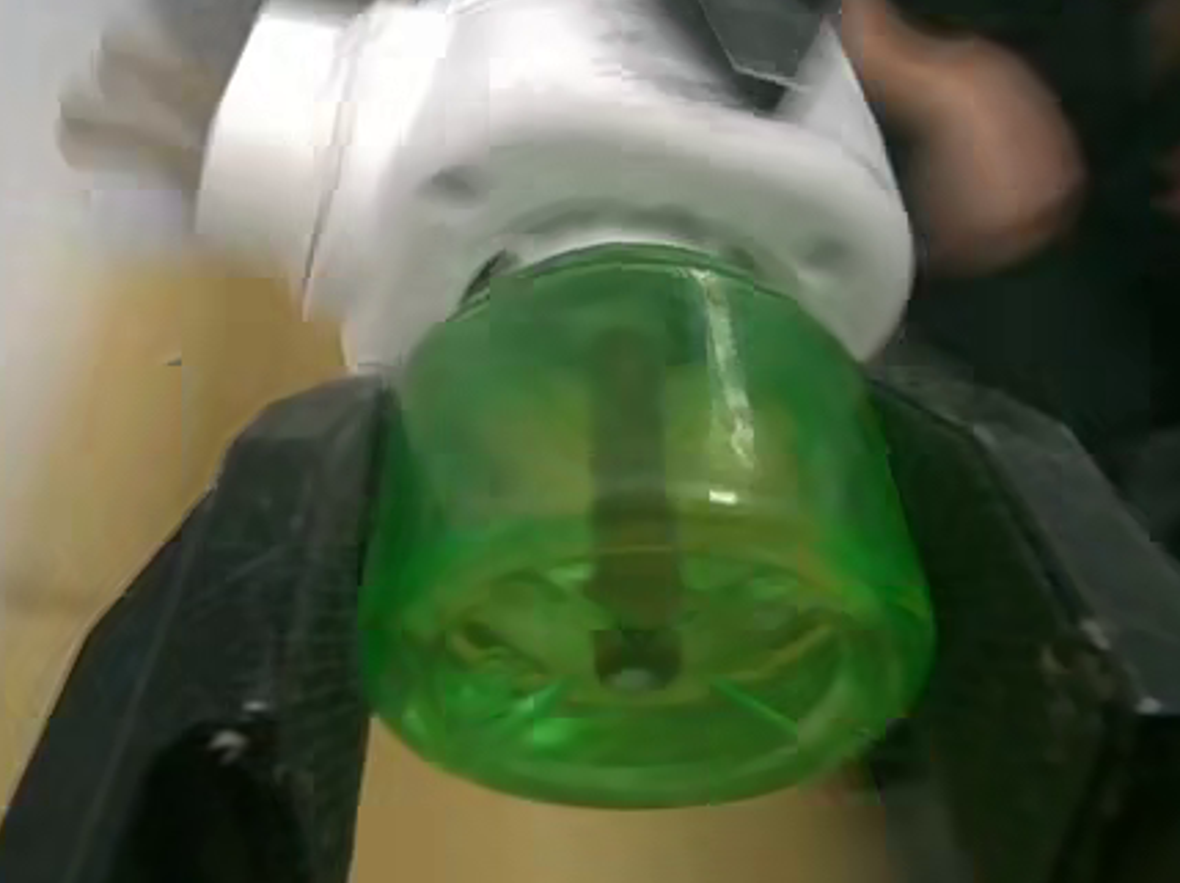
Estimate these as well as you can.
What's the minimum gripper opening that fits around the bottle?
4.0 cm

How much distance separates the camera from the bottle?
7.4 cm

